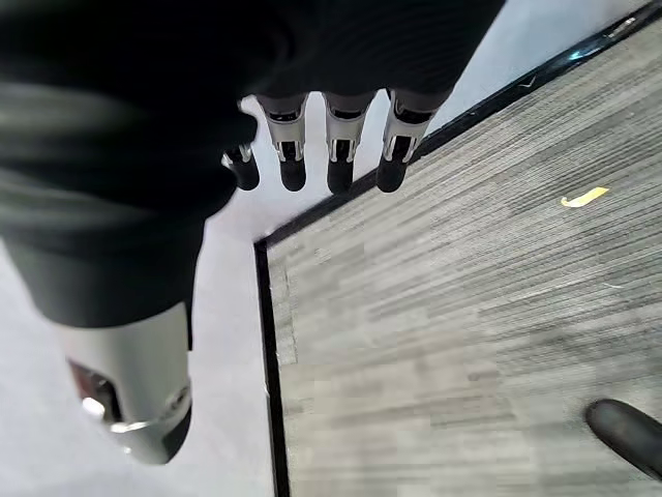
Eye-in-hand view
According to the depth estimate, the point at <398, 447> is 0.65 m from the camera.
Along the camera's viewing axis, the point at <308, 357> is 0.85 m out.
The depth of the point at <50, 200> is 0.06 m.
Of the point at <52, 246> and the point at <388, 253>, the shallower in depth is the point at <52, 246>.
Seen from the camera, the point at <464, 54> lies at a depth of 0.08 m.
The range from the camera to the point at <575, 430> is 0.49 m.
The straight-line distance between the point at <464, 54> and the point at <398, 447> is 0.72 m.
